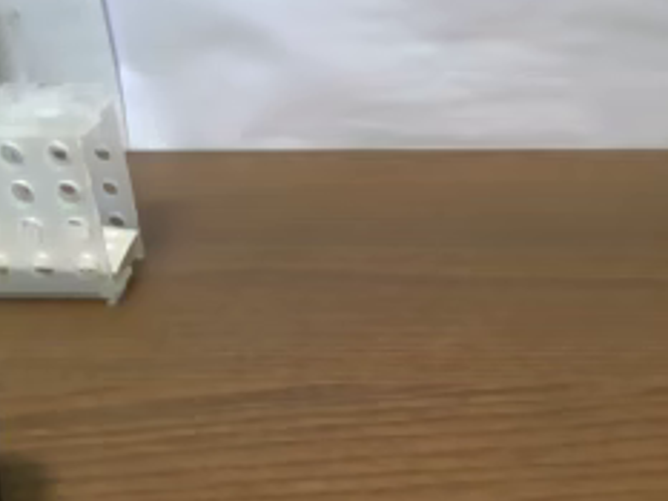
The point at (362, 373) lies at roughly 42 cm from the camera.
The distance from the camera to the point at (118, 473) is 37 cm.
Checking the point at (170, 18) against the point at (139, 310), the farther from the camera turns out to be the point at (170, 18).
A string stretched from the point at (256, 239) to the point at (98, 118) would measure 11 cm.
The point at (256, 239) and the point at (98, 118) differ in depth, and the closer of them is the point at (98, 118).
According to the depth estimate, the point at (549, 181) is 58 cm from the camera.
